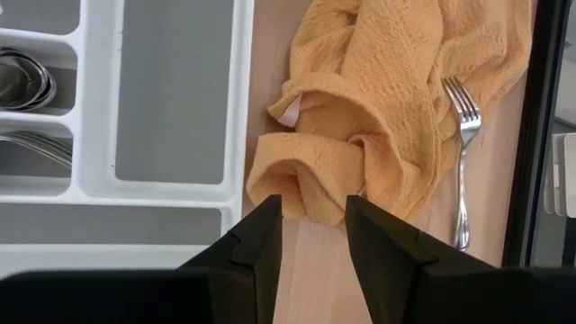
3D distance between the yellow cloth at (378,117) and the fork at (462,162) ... 17 cm.
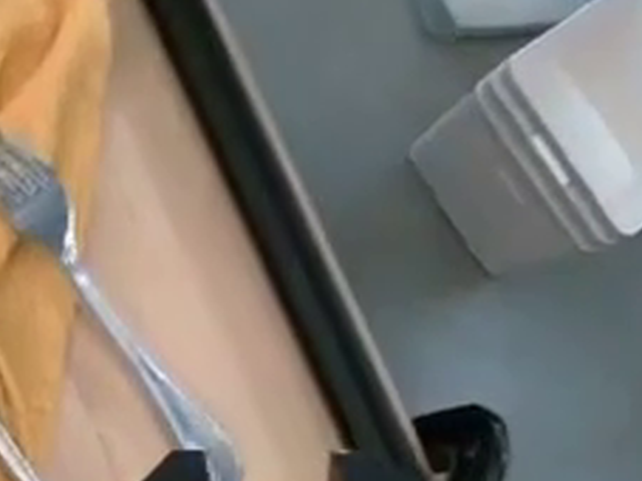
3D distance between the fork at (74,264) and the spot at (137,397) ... 6 cm.
